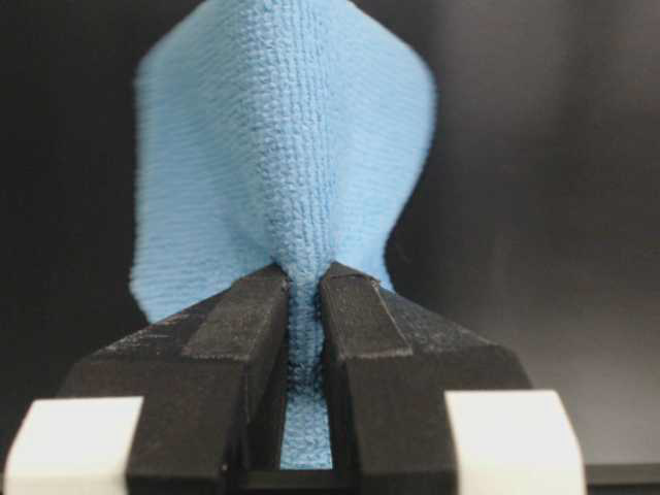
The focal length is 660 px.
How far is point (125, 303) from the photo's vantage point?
24.3 cm

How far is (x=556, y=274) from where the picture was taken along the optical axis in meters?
0.25

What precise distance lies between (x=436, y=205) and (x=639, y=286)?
85 mm

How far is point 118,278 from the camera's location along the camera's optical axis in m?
0.24

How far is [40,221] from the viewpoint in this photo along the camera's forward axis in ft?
0.81

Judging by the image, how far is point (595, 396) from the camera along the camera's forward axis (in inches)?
9.87

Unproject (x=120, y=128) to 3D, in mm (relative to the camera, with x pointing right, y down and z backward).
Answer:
(-70, -41, -232)

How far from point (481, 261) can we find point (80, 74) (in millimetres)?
159

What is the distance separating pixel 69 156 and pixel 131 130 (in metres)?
0.03

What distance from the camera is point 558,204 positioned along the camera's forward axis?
0.24 metres

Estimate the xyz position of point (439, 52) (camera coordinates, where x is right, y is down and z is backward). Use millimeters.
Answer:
(44, -68, -235)

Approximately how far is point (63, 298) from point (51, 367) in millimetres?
29

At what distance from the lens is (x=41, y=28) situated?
0.753 ft

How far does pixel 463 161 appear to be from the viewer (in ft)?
0.79

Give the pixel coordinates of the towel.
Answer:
[283,155]
